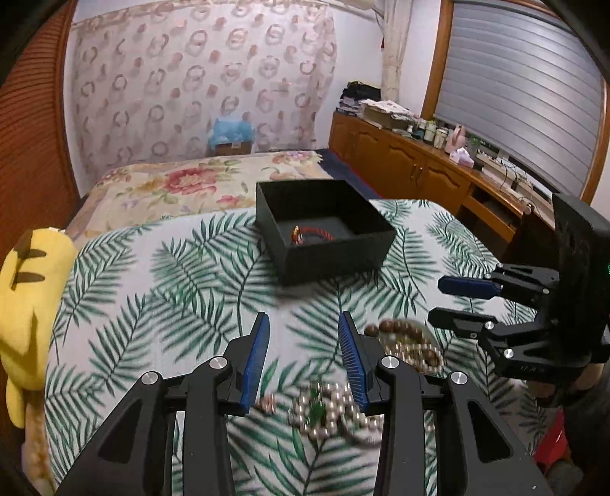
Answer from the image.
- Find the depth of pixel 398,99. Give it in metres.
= 1.664
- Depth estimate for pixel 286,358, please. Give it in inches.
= 7.2
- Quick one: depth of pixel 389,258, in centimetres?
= 29.4
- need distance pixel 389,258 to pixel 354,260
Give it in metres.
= 0.076
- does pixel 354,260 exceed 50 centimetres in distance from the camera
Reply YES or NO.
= NO.
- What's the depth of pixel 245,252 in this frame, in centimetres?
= 26.6
